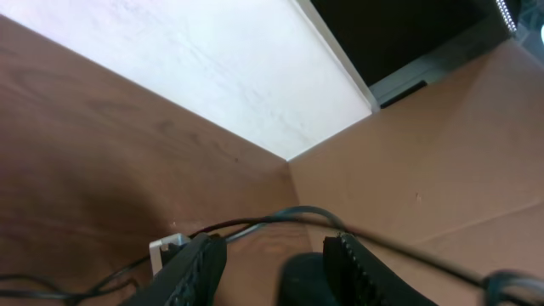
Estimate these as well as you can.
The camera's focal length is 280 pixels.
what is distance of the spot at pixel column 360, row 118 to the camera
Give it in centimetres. Depth: 92.2 centimetres.
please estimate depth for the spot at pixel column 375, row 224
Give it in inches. Roughly 31.9 inches from the viewpoint.
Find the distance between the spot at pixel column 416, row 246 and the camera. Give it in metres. I'd estimate 0.735 metres.
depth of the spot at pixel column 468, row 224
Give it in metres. About 0.683 metres from the camera.
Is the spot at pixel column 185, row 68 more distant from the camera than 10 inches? yes
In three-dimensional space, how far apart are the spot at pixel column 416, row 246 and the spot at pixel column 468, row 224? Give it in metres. ~0.135 metres
